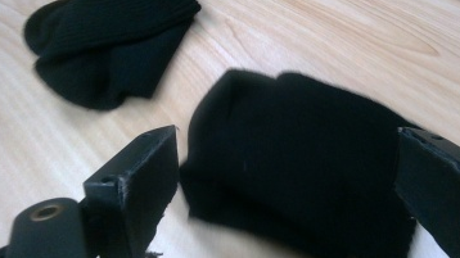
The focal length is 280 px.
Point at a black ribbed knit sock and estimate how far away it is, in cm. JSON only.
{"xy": [104, 36], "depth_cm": 16.5}
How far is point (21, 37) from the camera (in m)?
0.20
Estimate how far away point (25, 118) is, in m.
0.17
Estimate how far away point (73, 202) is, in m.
0.06
